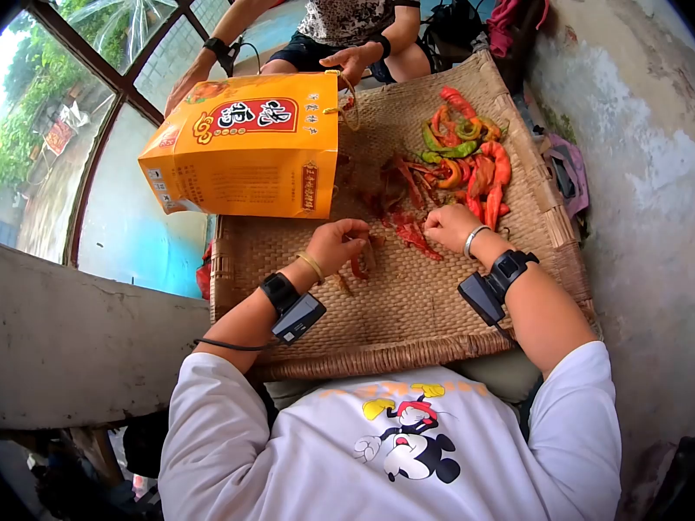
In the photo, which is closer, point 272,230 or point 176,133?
point 176,133

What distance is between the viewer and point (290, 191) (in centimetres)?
38.2

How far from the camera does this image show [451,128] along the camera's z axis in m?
0.476

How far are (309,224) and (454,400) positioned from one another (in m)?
0.400

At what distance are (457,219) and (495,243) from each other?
6.3 centimetres

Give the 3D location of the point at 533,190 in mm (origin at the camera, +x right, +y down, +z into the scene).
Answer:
(308, -113, 353)

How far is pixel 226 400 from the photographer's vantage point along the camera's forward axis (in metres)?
0.238

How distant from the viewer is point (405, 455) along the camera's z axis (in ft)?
0.602

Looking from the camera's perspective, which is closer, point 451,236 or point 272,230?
point 451,236

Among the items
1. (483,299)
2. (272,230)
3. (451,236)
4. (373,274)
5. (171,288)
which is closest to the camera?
(483,299)

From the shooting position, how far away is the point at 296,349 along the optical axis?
1.440 ft

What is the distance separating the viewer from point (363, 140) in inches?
20.81

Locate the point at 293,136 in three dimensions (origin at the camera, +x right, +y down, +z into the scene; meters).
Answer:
(-0.070, -0.162, 0.318)

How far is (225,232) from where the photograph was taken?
438 millimetres

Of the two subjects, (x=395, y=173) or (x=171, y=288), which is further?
(x=171, y=288)

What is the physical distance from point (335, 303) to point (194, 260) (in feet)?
2.266

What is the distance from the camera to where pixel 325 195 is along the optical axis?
0.381 m

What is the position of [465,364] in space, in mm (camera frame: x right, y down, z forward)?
(182, 162, 364)

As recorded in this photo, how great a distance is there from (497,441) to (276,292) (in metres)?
0.309

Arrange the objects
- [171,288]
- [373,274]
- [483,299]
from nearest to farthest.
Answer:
[483,299] → [373,274] → [171,288]

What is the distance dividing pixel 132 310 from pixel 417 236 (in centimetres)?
56.1

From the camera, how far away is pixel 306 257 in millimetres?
362

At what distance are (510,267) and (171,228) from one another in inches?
37.42
